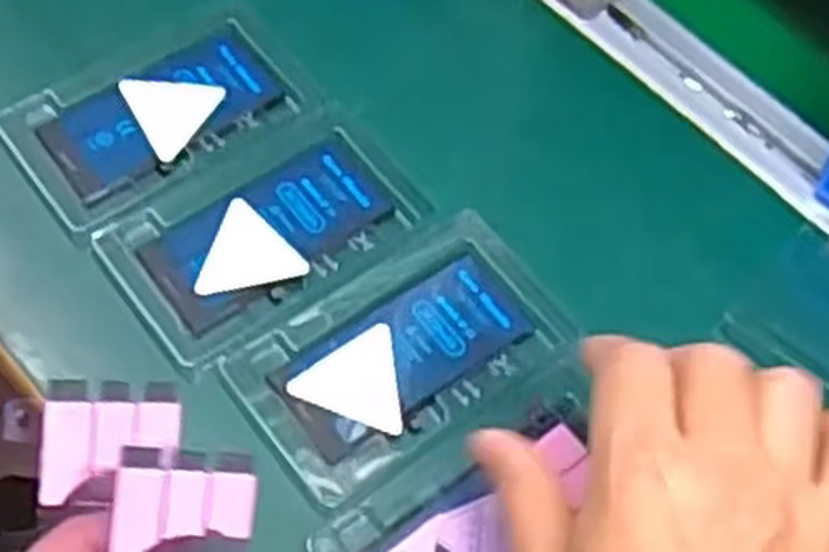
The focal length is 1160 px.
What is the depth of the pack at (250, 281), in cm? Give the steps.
Endpoints: (132, 307), (389, 157)
Physical size: about 12.2 cm
Apparent size = sqrt((389 - 132)^2 + (307 - 157)^2) = 298 px
Depth = focal length * physical size / apparent size = 1160 * 12.2 / 298 = 47.5 cm
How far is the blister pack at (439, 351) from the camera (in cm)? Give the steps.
Endpoints: (268, 441), (530, 277)
Physical size: about 12.0 cm
Apparent size = sqrt((530 - 268)^2 + (441 - 277)^2) = 309 px
Depth = focal length * physical size / apparent size = 1160 * 12.0 / 309 = 45.0 cm
